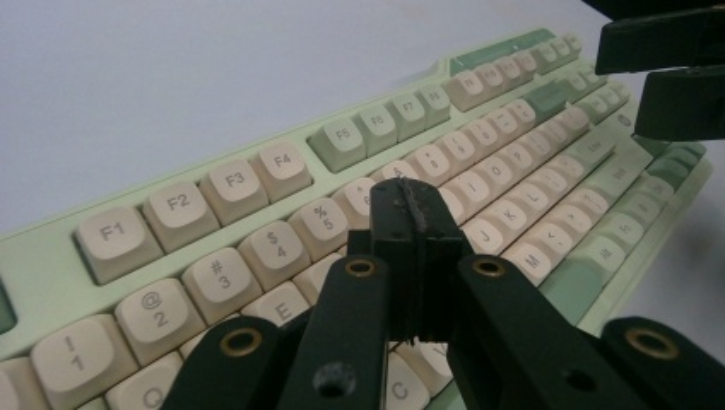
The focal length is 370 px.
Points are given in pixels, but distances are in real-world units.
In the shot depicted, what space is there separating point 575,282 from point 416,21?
0.240m

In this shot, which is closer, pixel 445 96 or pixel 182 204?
pixel 182 204

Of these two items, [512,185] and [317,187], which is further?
[512,185]

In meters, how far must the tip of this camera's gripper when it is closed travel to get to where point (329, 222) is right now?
0.027

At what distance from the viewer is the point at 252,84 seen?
211 mm

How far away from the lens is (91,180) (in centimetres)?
15.4

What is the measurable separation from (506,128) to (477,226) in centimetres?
6.4

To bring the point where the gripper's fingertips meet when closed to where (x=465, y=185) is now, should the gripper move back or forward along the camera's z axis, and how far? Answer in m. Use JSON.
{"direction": "forward", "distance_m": 0.046}

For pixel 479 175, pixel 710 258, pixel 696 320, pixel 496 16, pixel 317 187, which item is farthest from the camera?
pixel 496 16

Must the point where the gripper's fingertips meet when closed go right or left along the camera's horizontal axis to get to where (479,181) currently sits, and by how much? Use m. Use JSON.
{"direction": "right", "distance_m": 0.041}

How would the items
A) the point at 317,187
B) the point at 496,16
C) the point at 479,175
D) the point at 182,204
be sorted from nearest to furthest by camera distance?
the point at 182,204
the point at 317,187
the point at 479,175
the point at 496,16

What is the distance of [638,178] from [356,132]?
0.165 meters

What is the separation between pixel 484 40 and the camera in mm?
310

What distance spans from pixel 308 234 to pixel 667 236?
0.185 m

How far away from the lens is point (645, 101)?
0.420ft

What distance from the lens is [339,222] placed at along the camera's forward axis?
0.129 m

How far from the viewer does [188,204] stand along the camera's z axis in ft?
0.378

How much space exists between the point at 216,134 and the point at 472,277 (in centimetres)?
15.6

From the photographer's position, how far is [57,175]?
0.152 metres

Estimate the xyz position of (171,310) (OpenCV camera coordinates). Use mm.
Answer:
(-51, 28, 100)

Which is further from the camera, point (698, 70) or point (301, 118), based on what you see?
point (301, 118)

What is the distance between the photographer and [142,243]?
10.6cm

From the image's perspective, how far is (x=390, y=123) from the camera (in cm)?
16.0

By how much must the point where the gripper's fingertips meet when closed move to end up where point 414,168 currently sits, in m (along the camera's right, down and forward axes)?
(0.012, -0.017, 0.042)

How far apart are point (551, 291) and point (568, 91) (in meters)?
0.142

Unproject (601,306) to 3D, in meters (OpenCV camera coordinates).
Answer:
(0.096, 0.041, 0.149)

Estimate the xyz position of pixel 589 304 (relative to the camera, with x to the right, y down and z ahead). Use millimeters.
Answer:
(88, 39, 143)
